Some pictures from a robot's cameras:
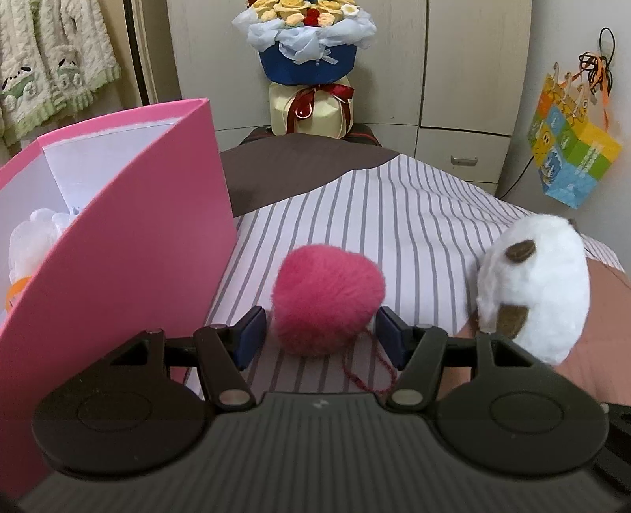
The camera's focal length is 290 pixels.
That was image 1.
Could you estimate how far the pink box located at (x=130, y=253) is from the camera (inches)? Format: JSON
{"answer_in": 3.8}
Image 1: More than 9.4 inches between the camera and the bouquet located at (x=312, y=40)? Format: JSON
{"answer": true}
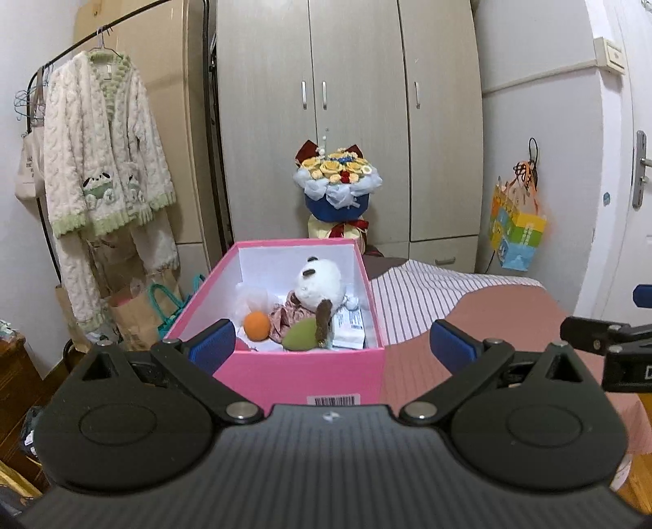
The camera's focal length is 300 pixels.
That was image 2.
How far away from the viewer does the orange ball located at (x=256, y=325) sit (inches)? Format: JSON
{"answer_in": 16.2}
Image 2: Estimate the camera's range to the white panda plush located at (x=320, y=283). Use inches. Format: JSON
{"answer_in": 15.7}
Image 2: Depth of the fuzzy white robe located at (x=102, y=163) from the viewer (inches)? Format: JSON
{"answer_in": 29.2}
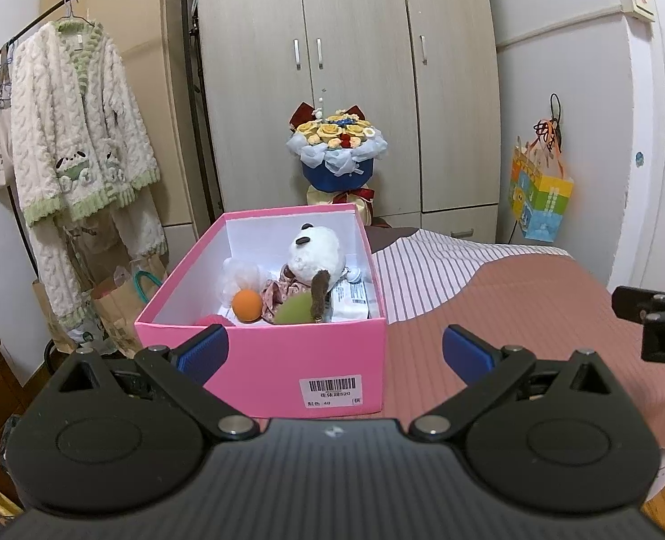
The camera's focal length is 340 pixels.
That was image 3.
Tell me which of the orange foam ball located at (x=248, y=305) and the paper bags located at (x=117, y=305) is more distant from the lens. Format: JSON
{"answer": "paper bags"}
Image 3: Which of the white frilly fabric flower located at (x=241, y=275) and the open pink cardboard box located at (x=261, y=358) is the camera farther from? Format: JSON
{"answer": "white frilly fabric flower"}
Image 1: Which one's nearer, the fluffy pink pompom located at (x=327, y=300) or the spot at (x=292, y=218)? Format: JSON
{"answer": "fluffy pink pompom located at (x=327, y=300)"}
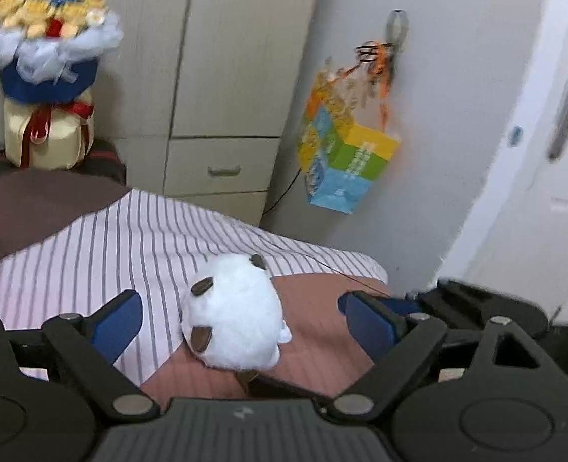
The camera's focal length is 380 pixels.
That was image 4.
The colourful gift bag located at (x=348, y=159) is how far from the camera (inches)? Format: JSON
{"answer_in": 27.3}
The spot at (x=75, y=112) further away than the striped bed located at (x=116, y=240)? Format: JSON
{"answer": true}
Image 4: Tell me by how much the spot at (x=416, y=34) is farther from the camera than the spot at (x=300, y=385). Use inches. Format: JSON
{"answer_in": 14.5}
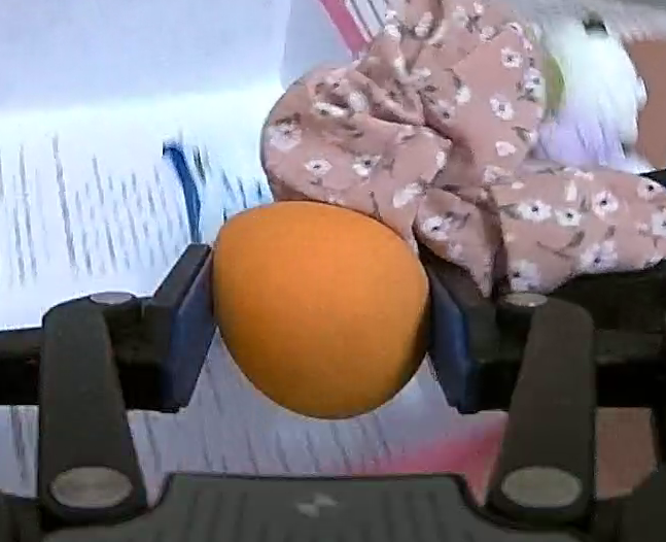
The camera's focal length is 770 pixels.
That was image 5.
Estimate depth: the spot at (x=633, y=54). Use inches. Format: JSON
{"answer_in": 22.3}
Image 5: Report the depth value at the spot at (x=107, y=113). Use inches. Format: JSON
{"answer_in": 17.1}
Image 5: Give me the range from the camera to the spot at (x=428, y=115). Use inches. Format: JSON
{"answer_in": 5.7}
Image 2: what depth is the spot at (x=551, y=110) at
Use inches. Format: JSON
{"answer_in": 26.5}
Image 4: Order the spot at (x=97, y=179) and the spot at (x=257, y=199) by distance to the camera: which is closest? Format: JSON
{"answer": "spot at (x=97, y=179)"}
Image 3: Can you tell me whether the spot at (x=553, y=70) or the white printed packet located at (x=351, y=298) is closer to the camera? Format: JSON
{"answer": "white printed packet located at (x=351, y=298)"}
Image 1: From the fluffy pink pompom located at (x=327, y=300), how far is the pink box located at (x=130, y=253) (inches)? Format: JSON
{"answer_in": 3.5}
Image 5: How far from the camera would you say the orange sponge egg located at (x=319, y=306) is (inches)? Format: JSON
{"answer_in": 4.9}
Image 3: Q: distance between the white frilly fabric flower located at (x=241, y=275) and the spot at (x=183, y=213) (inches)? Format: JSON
{"answer_in": 37.1}
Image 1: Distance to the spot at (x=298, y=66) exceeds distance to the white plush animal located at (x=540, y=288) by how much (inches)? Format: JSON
{"answer_in": 14.5}
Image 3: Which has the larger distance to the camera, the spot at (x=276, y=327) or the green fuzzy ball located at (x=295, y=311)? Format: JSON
{"answer": "green fuzzy ball located at (x=295, y=311)"}
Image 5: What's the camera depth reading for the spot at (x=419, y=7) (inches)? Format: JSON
{"answer_in": 6.0}
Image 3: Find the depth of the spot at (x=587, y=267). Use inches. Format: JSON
{"answer_in": 28.5}
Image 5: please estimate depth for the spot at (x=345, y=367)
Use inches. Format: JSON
{"answer_in": 5.1}
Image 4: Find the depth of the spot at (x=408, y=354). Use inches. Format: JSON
{"answer_in": 3.2}
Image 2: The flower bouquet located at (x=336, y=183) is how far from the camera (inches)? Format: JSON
{"answer_in": 33.5}
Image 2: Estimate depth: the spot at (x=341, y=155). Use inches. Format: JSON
{"answer_in": 35.8}
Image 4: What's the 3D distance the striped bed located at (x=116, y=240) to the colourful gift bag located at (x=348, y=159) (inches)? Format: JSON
{"answer_in": 18.7}
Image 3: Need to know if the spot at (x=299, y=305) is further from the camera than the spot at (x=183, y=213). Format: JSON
{"answer": false}
